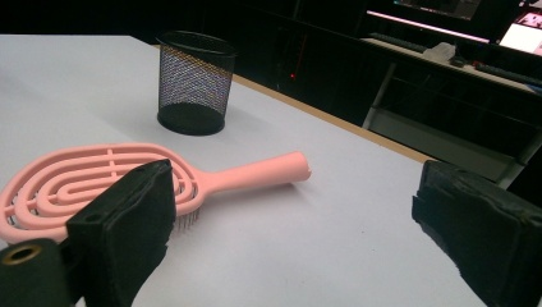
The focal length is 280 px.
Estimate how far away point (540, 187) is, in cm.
150.1
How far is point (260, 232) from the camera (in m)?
0.22
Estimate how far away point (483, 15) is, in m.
1.27
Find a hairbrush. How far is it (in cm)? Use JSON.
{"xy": [63, 181], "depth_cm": 16.8}
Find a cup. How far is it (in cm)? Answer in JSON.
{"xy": [198, 55], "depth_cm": 27.7}
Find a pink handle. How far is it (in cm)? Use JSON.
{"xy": [285, 169], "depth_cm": 25.0}
